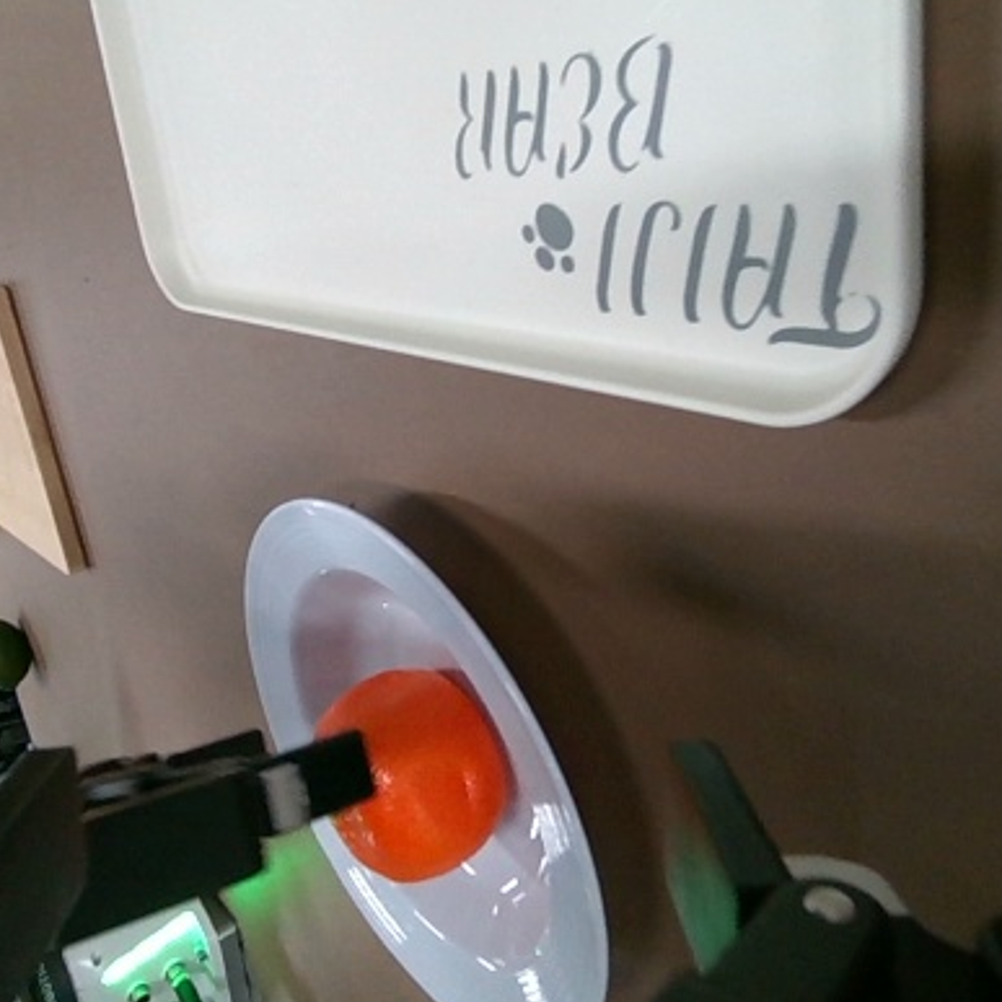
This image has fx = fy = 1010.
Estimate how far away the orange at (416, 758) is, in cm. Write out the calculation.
Physical size ~ 7.2 cm
Opposite edges: (399, 671), (439, 877)
Size in pixels = sqrt((439 - 399)**2 + (877 - 671)**2) = 210 px
Distance from the camera = focal length * physical size / size in pixels = 1010 * 7.2 / 210 = 34.6 cm
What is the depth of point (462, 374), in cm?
33.1
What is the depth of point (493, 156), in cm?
28.4
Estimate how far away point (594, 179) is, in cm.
25.7
